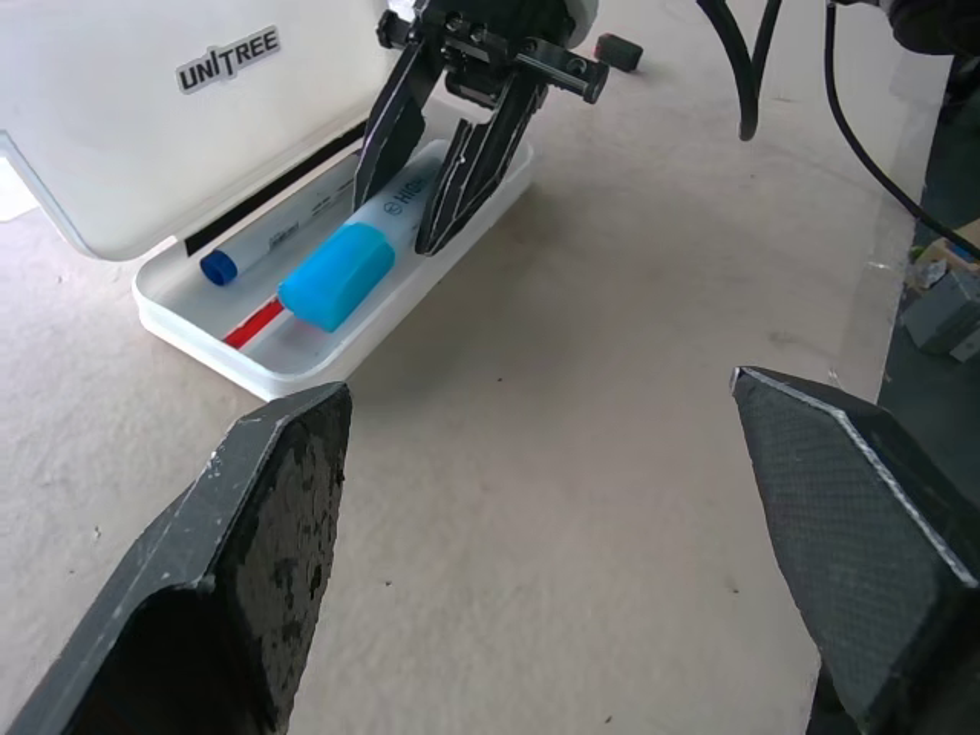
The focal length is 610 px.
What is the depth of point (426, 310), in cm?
24.1
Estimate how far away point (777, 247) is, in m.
0.306
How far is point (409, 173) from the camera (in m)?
0.260
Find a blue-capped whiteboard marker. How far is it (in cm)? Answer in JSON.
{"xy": [334, 279], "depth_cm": 21.6}
